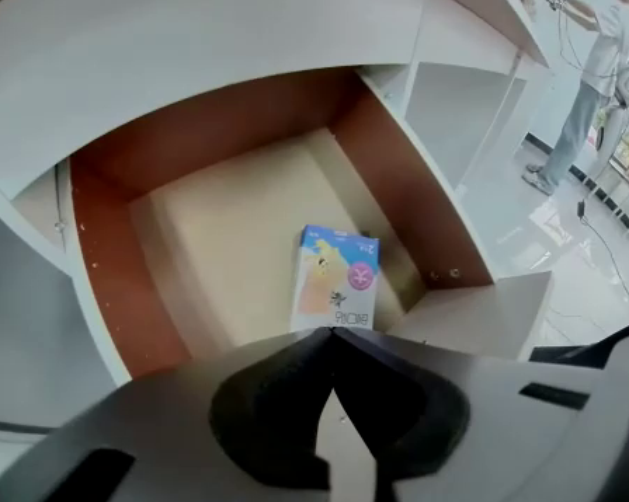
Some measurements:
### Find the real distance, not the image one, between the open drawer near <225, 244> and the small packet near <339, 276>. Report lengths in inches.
Just about 4.8in.

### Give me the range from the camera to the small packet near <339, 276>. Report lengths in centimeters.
Maybe 21.6cm.

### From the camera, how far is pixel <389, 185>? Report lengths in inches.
Pixel <389, 185> sits about 9.1in away.

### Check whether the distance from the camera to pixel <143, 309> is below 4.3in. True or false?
False

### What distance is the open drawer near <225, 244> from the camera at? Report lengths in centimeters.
Close to 21.2cm.

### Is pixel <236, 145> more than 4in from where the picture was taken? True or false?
True

